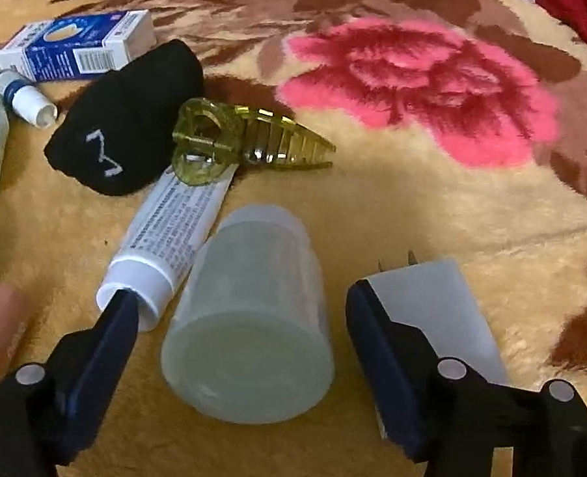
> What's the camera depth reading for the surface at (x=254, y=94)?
~23cm
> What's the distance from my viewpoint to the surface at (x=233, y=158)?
~18cm
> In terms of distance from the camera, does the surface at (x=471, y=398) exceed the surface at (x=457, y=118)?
no
